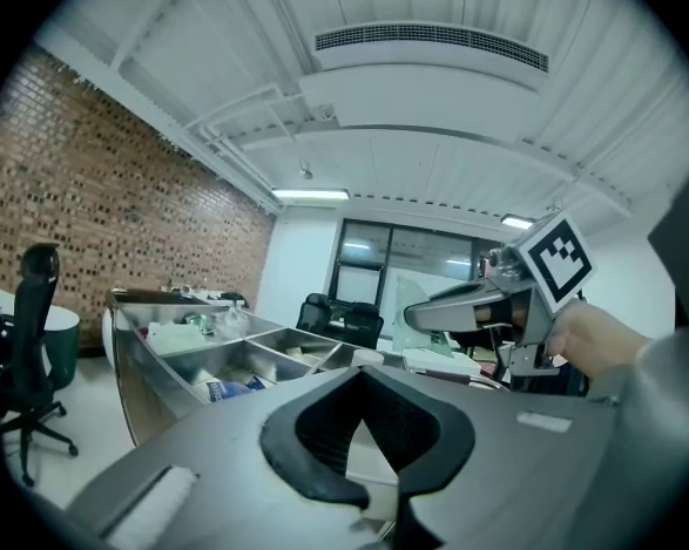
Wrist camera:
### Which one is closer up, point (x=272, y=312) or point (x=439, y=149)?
point (x=439, y=149)

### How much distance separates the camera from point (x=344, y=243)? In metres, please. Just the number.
3.19

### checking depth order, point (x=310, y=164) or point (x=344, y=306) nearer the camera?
point (x=310, y=164)

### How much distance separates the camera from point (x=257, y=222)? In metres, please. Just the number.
2.86

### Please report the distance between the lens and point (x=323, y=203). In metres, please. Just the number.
2.95

